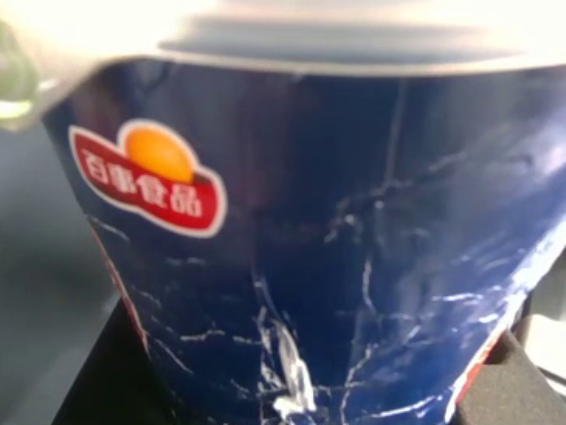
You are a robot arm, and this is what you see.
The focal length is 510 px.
### checking depth order, the point at column 39, row 196 or the point at column 22, row 342 nearer the camera?
That's the point at column 22, row 342.

### For this image, determine the depth of the point at column 31, row 385.
The depth is 10.0 in.

### What is the distance between the camera and the point at column 10, row 315?
Close to 10.9 in.

